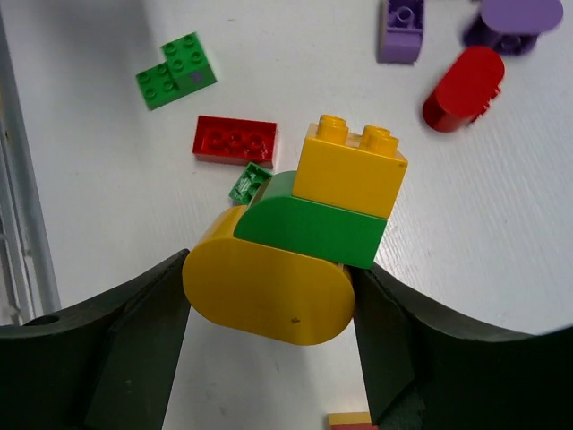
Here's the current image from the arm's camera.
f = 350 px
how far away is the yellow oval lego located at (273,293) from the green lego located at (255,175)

In the real scene, the green lego located at (255,175) and the yellow oval lego located at (273,293) are separated by 6.4 in, point to point.

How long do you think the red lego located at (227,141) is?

At its longest, the red lego located at (227,141) measures roughly 2.5 in.

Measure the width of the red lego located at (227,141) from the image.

To fit around the red lego located at (227,141), the fingers should spread 1.3 in.

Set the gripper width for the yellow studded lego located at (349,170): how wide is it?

Width-wise, the yellow studded lego located at (349,170) comes in at 1.2 in.

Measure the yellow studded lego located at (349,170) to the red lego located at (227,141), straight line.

The actual distance between the yellow studded lego located at (349,170) and the red lego located at (227,141) is close to 7.3 in.

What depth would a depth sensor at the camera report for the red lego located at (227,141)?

The range from the camera to the red lego located at (227,141) is 10.8 in.

